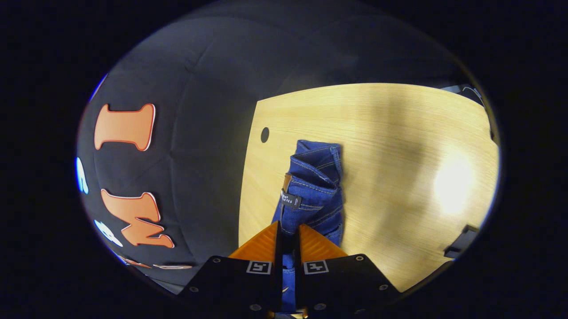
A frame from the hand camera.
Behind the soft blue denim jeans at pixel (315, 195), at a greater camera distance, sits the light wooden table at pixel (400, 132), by 2.2 cm.
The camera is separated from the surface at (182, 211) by 44.4 cm.
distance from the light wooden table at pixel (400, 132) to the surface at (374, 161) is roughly 6.5 cm
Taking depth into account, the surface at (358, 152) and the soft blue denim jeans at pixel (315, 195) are 13.2 cm apart.
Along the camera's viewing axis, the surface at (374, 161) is 18.3 cm out.
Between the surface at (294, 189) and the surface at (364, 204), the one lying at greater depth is the surface at (364, 204).
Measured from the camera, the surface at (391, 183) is 15.8 cm away.
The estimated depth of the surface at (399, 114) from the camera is 14.4 cm.
